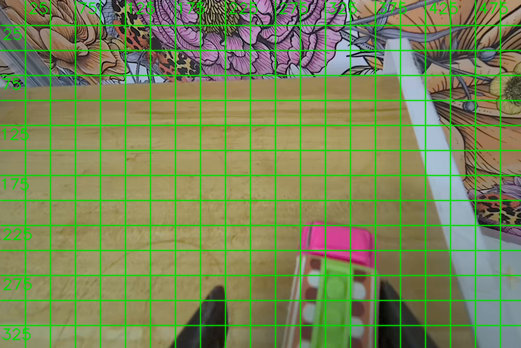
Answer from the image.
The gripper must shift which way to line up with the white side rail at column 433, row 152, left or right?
right
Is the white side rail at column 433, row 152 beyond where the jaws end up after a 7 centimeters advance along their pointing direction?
no
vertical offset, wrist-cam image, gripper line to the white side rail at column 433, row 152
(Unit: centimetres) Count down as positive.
-2.7
